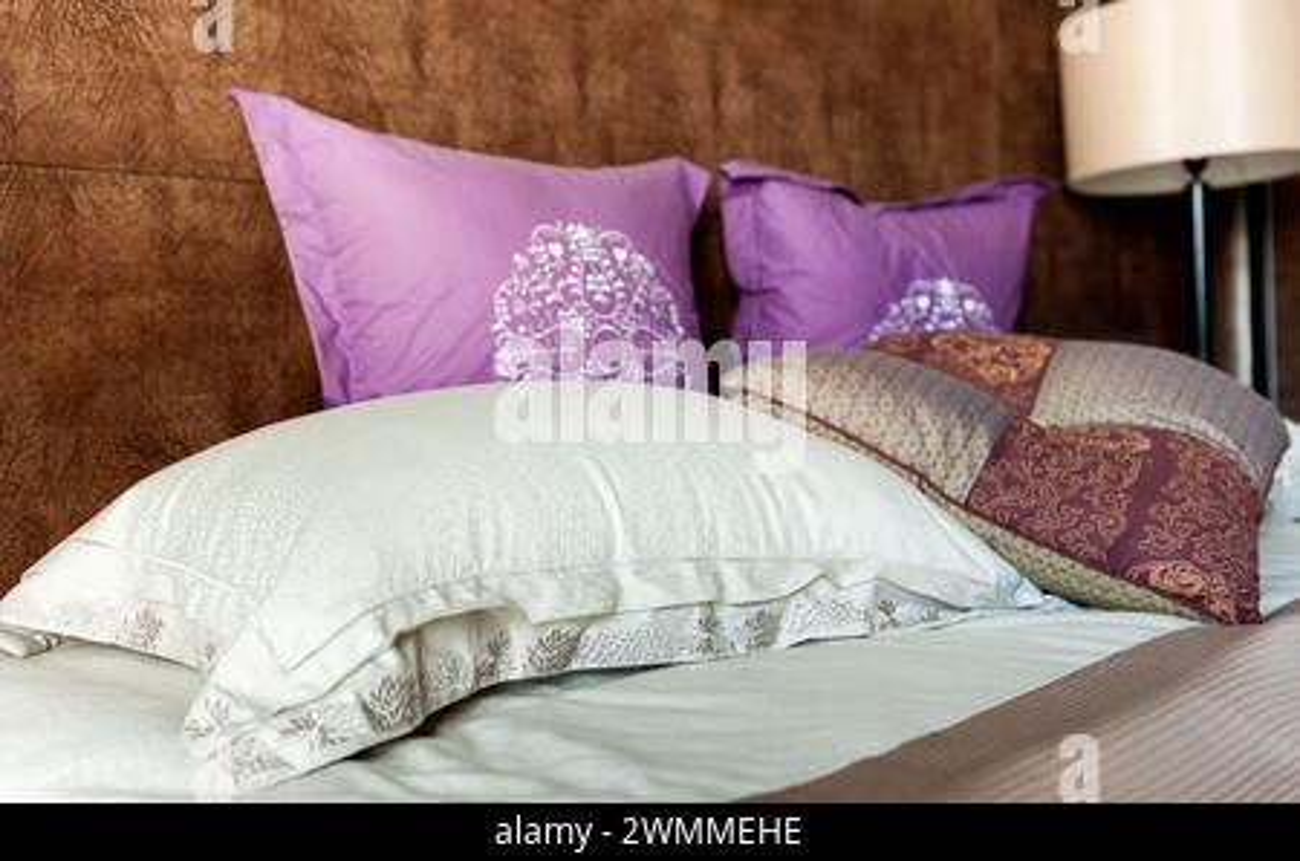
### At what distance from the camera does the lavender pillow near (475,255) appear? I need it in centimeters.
195.7 cm

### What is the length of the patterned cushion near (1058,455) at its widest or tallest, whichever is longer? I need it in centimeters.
48.6 cm

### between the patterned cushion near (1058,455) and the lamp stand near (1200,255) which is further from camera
the lamp stand

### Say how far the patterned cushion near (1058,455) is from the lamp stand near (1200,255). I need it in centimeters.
129.1 cm

